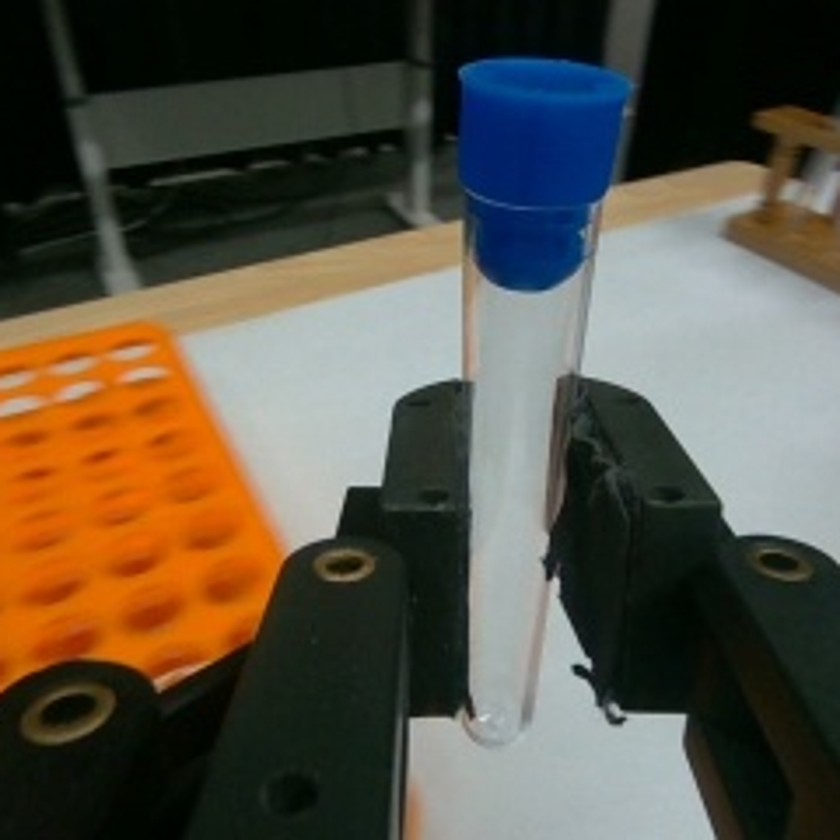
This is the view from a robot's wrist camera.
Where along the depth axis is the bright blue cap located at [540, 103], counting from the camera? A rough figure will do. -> approximately 6 centimeters
